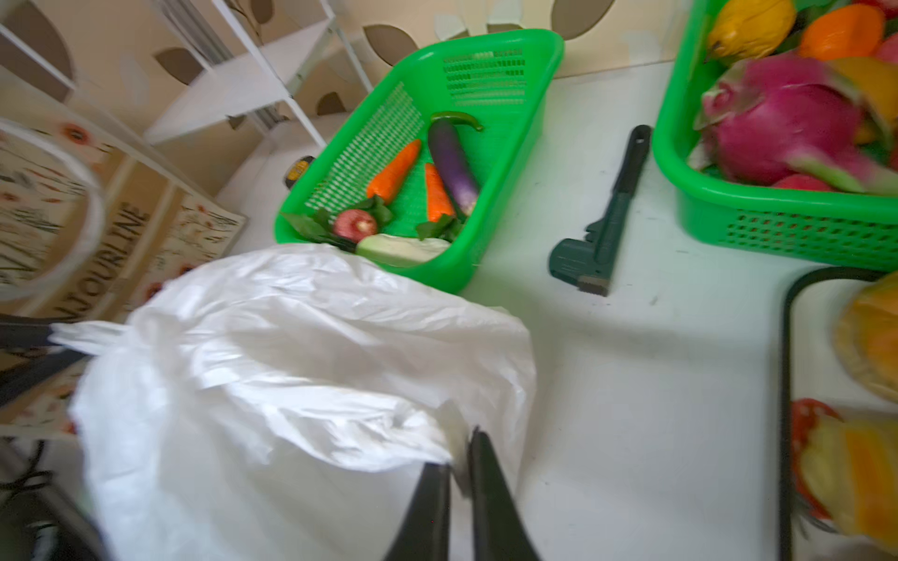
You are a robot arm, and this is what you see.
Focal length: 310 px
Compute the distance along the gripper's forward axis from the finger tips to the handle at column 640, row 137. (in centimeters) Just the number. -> 33.8
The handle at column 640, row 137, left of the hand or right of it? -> right
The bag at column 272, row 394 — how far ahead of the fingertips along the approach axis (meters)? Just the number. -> 0.017
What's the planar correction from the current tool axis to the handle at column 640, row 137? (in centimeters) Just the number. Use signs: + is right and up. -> [21.9, 5.4]
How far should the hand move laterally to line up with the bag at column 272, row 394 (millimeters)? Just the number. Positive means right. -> -63
